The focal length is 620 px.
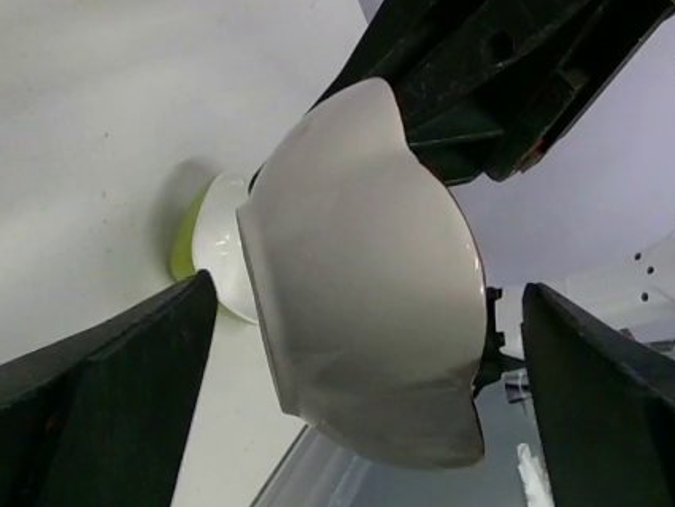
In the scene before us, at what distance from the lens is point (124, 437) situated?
0.106m

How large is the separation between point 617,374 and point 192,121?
456 millimetres

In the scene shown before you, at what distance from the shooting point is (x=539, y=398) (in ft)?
0.421

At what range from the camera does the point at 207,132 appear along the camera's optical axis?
1.671 ft

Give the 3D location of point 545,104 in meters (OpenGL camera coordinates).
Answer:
(0.064, 0.046, -0.184)

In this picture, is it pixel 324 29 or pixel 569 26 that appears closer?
pixel 569 26

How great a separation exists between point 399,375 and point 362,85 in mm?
70

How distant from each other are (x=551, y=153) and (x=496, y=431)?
40.5 cm

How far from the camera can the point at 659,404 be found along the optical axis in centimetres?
7.5

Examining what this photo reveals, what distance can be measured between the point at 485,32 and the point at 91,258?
31.7 centimetres

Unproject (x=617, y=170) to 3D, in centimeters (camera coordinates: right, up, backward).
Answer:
(37.0, 10.9, -78.7)

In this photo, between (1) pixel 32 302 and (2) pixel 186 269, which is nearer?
(1) pixel 32 302

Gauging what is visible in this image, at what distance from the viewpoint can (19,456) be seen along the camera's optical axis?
78 millimetres

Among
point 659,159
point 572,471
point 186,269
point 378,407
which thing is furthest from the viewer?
point 659,159

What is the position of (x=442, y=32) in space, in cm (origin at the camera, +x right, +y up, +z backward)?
(2.9, 6.1, -16.8)

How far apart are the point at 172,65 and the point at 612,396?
469 mm

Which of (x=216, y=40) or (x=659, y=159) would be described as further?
(x=659, y=159)

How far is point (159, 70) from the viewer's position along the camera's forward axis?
0.478 m

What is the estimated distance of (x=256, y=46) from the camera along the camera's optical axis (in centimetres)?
58.7

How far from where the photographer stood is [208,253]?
0.477 m

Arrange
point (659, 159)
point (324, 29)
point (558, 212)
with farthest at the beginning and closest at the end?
point (558, 212) > point (659, 159) > point (324, 29)

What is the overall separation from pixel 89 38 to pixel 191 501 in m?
0.320

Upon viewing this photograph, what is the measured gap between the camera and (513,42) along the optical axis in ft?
0.508
